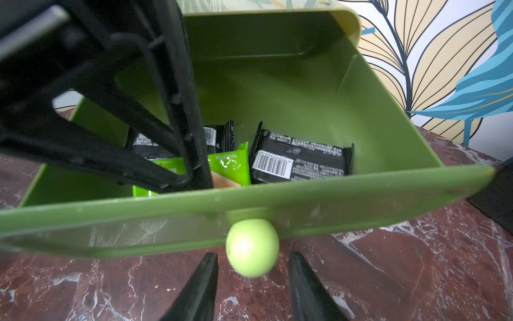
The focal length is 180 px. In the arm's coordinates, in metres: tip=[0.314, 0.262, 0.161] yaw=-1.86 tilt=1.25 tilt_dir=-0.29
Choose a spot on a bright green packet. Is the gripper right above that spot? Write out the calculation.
Bright green packet: pixel (228, 164)
Where the gripper would land: (253, 261)
Gap right in the picture ≈ -0.016 m
Gap up in the picture ≈ 0.043 m
Picture right, in the arm's axes = (cos(yaw), sin(yaw)) = (cos(-1.86), sin(-1.86)) = (-0.285, -0.958)
Picture up, in the arm's axes = (-sin(yaw), cos(yaw)) = (0.958, -0.285)
Move = gap right × picture right + gap up × picture up = -0.016 × (-0.285, -0.958) + 0.043 × (0.958, -0.285) = (0.046, 0.003) m
Target = tip + move = (0.314, 0.262) + (0.046, 0.003) = (0.360, 0.265) m
Length of the move = √(0.046² + 0.003²) = 0.046 m
Lined up (within 0.02 m)? 0.046 ≥ 0.02, so no
